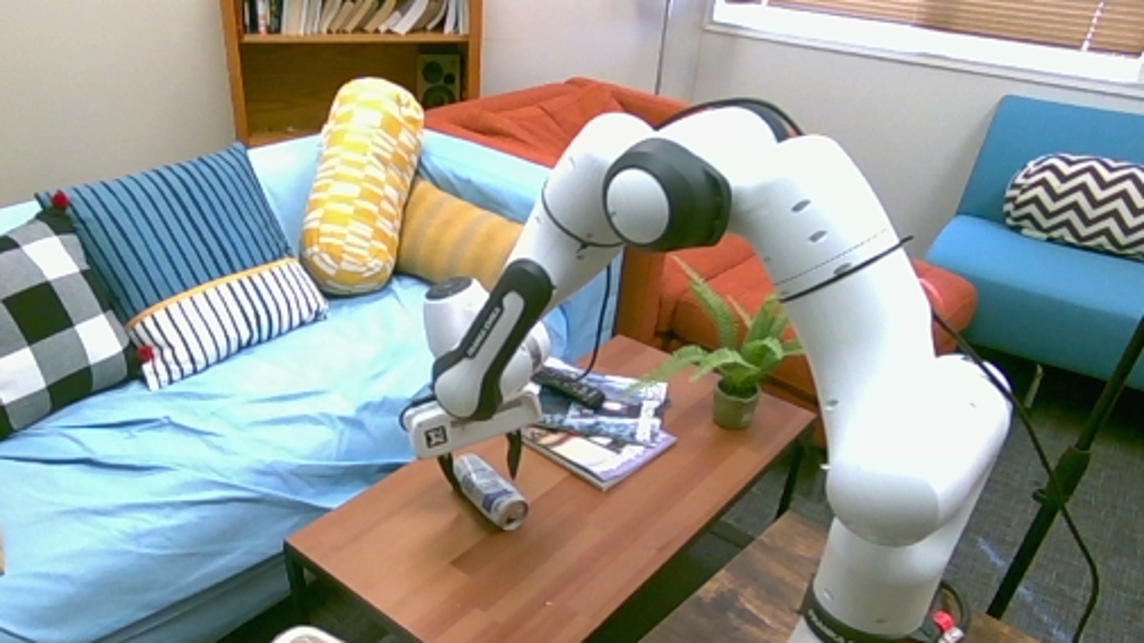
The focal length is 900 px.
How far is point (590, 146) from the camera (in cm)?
88.7
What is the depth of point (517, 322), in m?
1.007
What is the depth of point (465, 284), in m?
1.174
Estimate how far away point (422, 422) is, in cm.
127.1
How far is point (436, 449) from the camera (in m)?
1.304
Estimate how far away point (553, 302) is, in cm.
99.2
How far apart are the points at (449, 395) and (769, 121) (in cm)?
47.0
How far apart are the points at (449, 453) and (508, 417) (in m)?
0.102
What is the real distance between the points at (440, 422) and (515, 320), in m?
0.309
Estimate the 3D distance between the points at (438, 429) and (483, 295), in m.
0.218
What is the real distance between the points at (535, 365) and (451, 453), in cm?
23.4
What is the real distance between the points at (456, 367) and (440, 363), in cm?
3.1
